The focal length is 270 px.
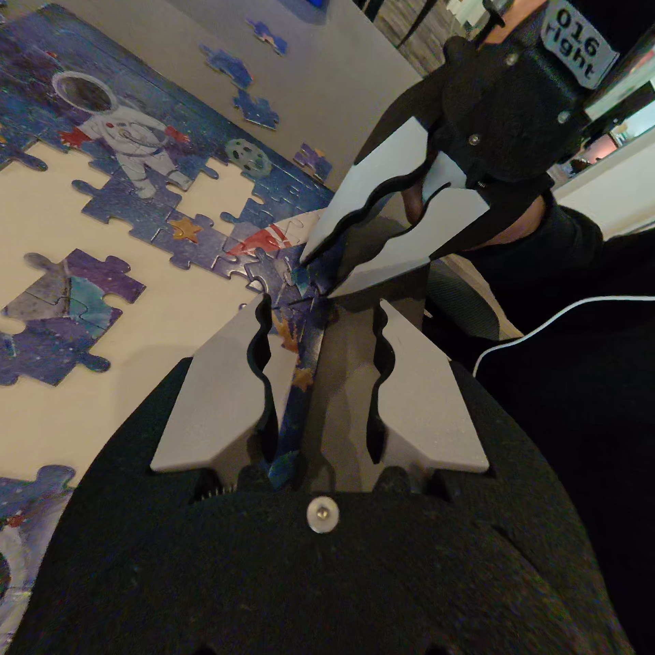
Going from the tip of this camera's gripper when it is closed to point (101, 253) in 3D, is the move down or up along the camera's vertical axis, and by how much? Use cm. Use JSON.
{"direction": "up", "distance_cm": 2.1}

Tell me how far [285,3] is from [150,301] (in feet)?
1.281

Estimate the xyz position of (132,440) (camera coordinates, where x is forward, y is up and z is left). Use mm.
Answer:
(67, -27, 47)

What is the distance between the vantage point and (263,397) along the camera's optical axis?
0.078 meters

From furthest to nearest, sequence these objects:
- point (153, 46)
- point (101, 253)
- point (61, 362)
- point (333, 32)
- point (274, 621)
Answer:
point (333, 32) > point (153, 46) > point (101, 253) > point (61, 362) > point (274, 621)

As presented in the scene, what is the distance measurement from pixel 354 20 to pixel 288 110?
11.90 inches

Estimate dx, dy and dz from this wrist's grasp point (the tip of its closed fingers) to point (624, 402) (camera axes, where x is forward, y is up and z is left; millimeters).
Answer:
(10, -59, -176)

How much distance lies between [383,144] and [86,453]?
0.202 metres

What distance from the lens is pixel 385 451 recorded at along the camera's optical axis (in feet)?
0.240

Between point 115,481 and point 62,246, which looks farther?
point 62,246

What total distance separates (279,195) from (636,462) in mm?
265

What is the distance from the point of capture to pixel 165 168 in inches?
6.38

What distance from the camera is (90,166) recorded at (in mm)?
141

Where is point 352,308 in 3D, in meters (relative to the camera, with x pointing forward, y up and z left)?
(0.202, 0.014, -0.018)

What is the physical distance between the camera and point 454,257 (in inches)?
20.96

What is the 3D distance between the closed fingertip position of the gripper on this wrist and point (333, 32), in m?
0.409

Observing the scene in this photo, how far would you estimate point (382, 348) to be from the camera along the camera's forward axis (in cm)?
10.4

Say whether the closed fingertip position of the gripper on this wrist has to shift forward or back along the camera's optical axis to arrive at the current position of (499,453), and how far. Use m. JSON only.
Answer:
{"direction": "back", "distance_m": 0.088}

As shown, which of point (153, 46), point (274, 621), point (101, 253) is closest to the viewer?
point (274, 621)

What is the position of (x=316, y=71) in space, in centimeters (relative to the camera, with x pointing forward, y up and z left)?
(29.2, 27.2, 1.1)

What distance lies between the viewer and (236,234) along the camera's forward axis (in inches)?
6.77

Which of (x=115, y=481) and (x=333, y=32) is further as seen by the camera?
(x=333, y=32)

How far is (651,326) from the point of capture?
180 millimetres

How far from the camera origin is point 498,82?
0.141m

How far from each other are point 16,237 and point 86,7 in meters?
0.173

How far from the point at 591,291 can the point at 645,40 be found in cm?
19.5

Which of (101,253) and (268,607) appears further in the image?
(101,253)
